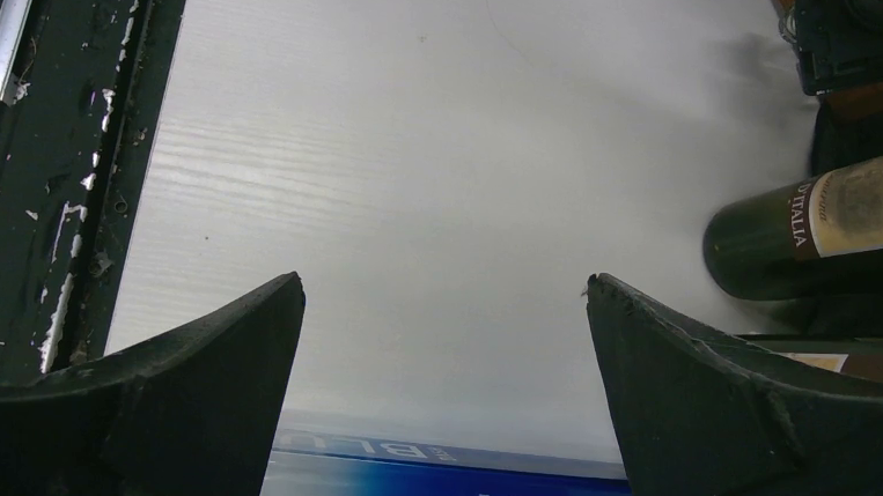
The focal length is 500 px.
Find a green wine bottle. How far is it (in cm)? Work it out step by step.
Position in the image: (838, 234)
Edges: (820, 176), (832, 292)
Span in the image = √((832 - 820)² + (292 - 176)²) = 117 px
Actual span ≈ 6.9 cm
Distance = focal length · actual span / span in the image = 500 · 6.9 / 117 = 29.5 cm
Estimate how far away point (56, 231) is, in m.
0.25
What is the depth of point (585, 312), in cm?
32.5
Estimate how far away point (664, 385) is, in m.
0.10
